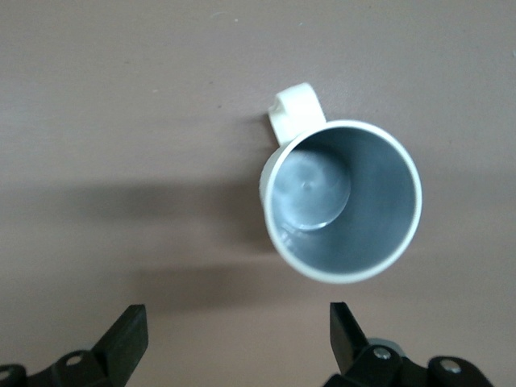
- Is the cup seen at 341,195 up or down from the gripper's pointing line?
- Move the gripper up.
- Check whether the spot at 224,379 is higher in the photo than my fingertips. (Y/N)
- N.
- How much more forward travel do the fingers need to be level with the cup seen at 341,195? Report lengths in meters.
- About 0.074 m, forward only.
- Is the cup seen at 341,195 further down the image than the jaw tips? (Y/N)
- N.
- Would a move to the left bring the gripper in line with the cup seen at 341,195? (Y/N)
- N
